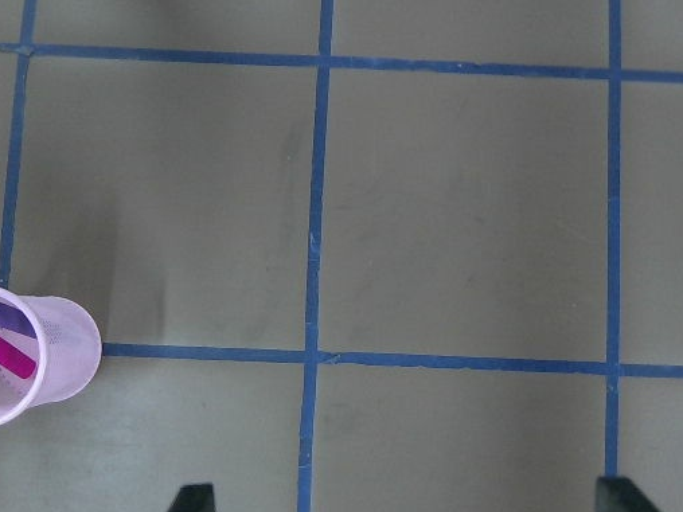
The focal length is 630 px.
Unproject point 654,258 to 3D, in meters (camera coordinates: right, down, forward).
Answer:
(0.247, 0.002, 0.489)

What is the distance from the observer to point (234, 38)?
1.670 feet

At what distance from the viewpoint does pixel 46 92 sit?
0.508 metres

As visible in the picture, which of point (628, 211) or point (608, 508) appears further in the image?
point (628, 211)

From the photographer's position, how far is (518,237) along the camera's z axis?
1.614 ft

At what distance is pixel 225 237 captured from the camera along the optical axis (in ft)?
1.628

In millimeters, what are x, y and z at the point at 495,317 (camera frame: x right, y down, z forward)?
(121, 49, 487)

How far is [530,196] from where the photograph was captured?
1.622 feet

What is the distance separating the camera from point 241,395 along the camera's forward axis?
0.486 m

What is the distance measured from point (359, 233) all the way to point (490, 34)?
193 millimetres

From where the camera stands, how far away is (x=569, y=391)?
48.2 cm

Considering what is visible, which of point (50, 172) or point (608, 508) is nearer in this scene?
point (608, 508)

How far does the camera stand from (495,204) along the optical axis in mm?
494

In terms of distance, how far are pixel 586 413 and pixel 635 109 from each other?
0.803ft

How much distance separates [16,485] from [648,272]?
0.520 meters

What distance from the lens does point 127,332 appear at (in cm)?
49.2

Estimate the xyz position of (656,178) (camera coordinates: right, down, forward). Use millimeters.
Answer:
(251, -62, 494)

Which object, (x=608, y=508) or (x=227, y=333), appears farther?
(x=227, y=333)

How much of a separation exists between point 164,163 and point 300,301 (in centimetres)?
15.4

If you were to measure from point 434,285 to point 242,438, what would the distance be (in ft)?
0.627

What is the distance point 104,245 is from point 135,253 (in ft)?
0.083
